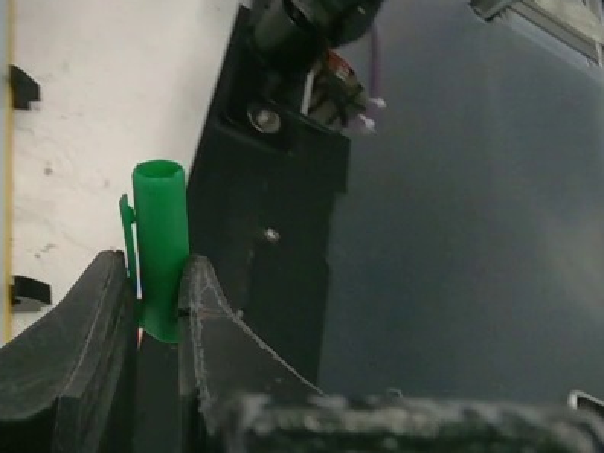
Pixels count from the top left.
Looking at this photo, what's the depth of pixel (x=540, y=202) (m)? 0.74 meters
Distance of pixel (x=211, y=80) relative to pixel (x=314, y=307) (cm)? 21 centimeters
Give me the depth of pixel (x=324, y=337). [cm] 50 centimeters
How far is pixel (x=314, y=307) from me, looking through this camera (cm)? 51 centimeters
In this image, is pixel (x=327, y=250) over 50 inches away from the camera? No
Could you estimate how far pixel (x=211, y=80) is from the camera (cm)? 55 centimeters
